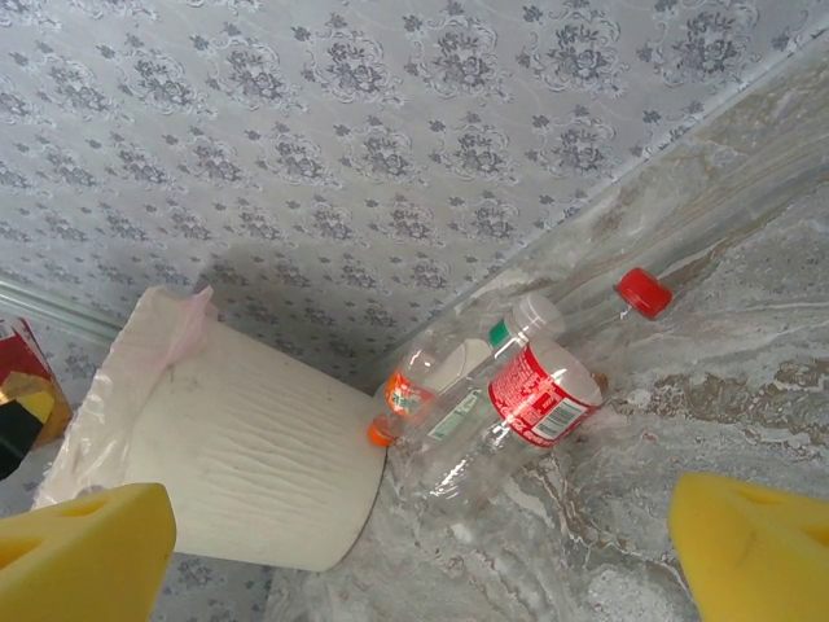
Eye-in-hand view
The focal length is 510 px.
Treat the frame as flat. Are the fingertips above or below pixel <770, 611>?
above
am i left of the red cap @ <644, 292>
yes
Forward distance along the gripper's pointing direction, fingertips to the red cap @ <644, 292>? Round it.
20 centimeters
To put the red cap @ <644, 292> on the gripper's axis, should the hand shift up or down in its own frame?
down
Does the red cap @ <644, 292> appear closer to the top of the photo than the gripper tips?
yes
